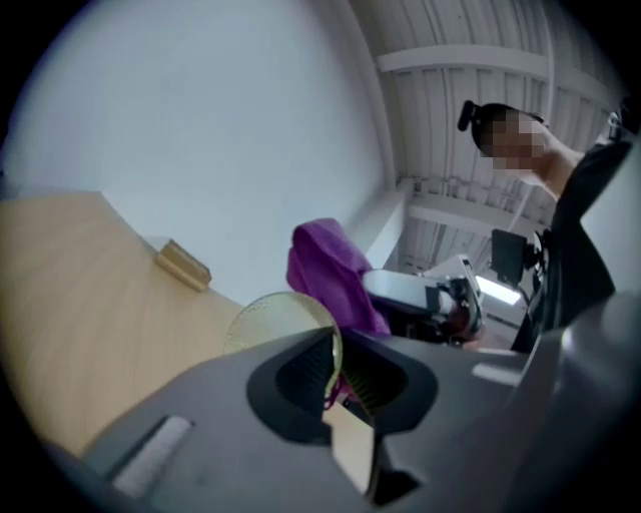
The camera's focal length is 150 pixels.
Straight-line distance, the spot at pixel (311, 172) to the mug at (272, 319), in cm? Roughly 93.5 centimeters.
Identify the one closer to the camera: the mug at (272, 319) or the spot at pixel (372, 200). The mug at (272, 319).
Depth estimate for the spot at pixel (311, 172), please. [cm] Roughly 86.3 centimeters.
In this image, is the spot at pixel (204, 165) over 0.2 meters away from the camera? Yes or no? Yes.
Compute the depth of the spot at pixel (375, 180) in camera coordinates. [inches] Roughly 55.0 inches.
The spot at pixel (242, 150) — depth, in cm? Roughly 55.3 centimeters.
